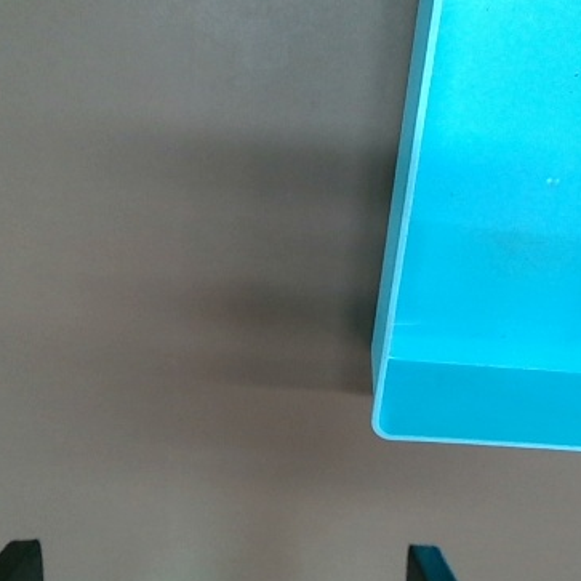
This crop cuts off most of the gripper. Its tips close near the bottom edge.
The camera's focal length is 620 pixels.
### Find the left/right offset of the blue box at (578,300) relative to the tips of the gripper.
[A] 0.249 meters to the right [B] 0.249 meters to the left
[A] 0.249 meters to the right

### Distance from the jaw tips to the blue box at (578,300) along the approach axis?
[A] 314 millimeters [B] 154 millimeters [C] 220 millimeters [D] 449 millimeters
[A] 314 millimeters

